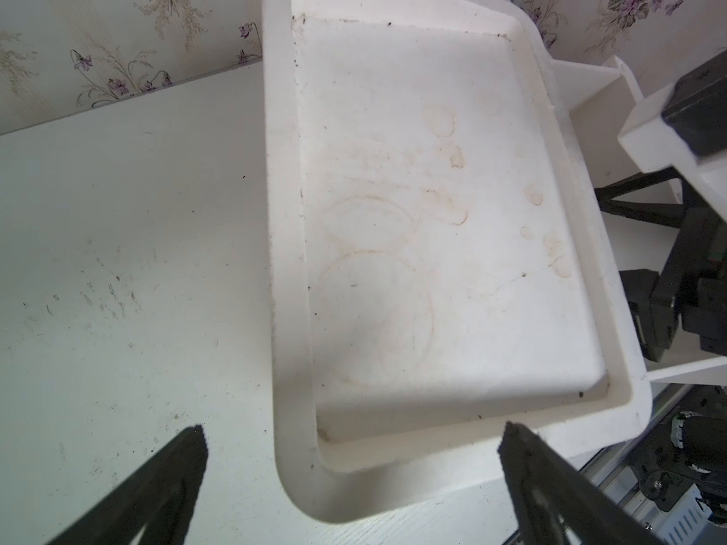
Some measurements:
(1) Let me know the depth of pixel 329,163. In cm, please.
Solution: 16.1 cm
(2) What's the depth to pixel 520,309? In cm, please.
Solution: 17.0 cm
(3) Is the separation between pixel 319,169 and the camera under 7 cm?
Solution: no
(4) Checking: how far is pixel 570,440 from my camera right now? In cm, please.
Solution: 14.5 cm
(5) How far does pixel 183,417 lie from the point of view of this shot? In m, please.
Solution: 0.336 m
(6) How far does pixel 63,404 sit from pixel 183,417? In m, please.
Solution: 0.122 m
